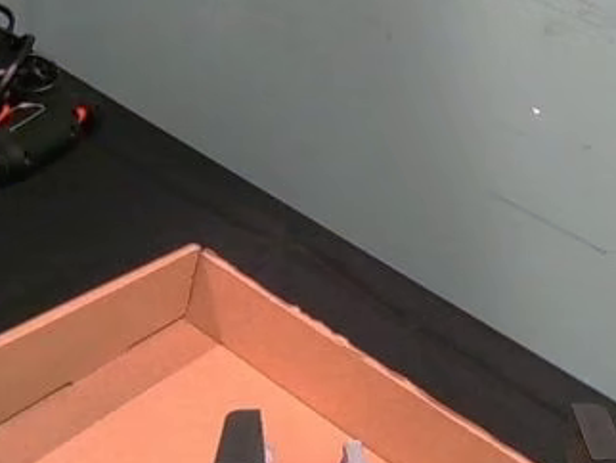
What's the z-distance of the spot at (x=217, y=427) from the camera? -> ~31.1 centimeters
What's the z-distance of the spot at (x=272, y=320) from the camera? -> ~33.1 centimeters
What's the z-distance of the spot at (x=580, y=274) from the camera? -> ~65.6 centimeters
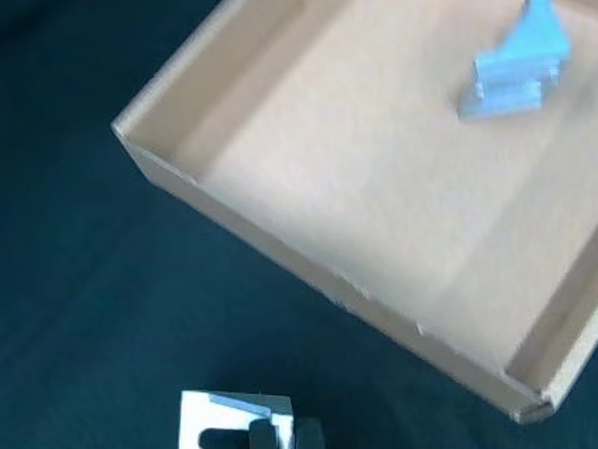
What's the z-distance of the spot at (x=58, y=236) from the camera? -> ~26.2 centimeters
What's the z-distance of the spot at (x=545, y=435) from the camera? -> ~21.2 centimeters
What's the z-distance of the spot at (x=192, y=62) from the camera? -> ~25.6 centimeters
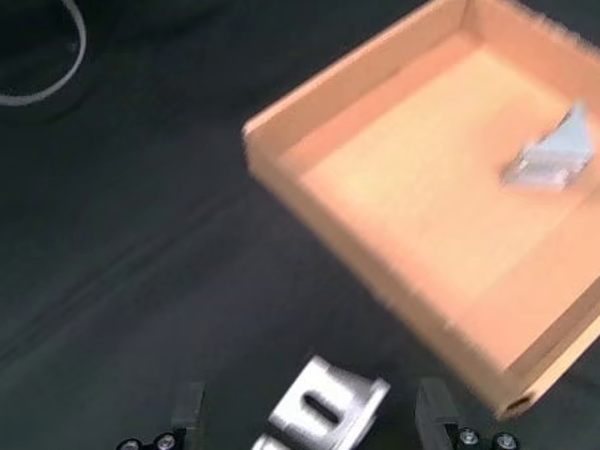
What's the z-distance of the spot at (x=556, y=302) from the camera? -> ~28.6 centimeters
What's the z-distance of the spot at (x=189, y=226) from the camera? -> ~30.7 centimeters
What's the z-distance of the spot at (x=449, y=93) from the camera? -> ~36.0 centimeters
